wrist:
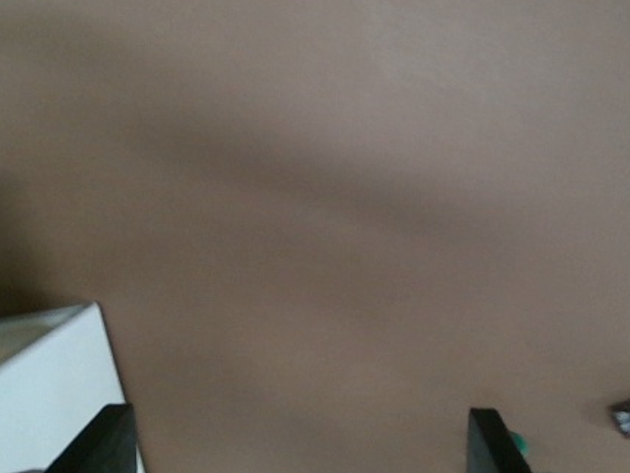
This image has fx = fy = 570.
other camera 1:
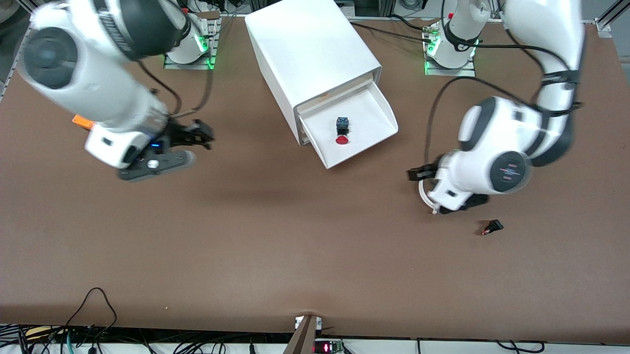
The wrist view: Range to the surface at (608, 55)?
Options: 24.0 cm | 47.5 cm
47.5 cm

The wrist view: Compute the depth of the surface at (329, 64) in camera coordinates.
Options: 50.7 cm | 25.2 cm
50.7 cm

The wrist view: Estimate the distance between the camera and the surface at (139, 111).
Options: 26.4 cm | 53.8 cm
53.8 cm

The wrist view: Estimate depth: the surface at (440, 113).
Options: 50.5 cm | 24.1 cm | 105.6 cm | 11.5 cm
50.5 cm

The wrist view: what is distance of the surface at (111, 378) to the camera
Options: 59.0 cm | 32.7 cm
59.0 cm

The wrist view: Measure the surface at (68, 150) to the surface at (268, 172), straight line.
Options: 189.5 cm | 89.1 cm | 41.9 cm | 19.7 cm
19.7 cm

